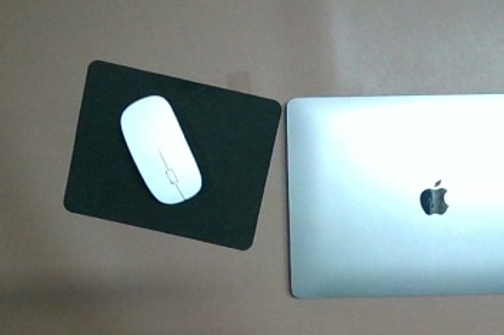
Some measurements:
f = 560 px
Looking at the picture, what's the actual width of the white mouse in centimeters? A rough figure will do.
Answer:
6 centimeters
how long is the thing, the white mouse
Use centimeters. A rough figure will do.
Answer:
11 centimeters
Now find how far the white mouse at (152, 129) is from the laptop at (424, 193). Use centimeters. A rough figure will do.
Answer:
29 centimeters
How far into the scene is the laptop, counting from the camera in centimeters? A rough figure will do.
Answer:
58 centimeters
